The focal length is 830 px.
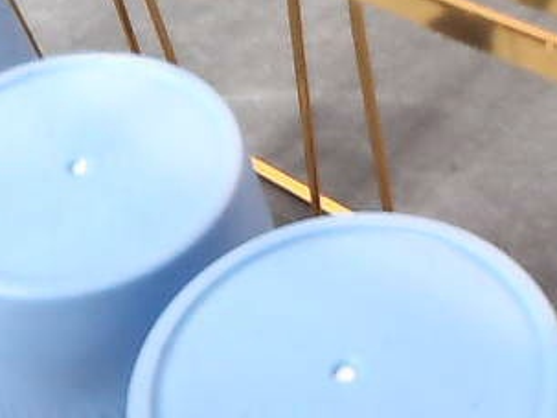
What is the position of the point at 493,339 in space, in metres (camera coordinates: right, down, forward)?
(0.026, 0.016, 0.099)

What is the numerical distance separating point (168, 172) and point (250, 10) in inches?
11.37

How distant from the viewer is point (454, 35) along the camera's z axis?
0.109 metres

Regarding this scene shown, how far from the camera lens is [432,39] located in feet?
1.223

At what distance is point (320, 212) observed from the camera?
0.315 meters

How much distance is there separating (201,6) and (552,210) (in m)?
0.216

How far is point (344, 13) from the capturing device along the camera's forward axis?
1.307 ft

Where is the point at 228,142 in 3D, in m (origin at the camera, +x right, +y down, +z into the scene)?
(-0.009, -0.012, 0.148)

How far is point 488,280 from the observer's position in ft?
0.349

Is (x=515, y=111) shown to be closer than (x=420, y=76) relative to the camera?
Yes

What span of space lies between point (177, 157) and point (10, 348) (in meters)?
0.041

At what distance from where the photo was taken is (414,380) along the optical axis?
0.321 feet

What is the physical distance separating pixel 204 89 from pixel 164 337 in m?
0.060

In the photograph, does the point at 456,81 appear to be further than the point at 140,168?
Yes

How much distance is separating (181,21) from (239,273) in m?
0.326

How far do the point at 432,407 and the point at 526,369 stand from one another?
0.012 metres

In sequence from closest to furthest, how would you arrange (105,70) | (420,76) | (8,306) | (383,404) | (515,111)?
(383,404), (8,306), (105,70), (515,111), (420,76)

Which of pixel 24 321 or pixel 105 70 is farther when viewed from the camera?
pixel 105 70

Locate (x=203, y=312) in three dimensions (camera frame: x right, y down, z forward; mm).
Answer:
(-10, 14, 113)

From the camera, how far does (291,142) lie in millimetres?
348

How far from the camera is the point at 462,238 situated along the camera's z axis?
11.3cm

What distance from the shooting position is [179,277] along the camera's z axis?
0.439ft

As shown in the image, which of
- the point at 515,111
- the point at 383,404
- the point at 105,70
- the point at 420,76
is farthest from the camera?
the point at 420,76
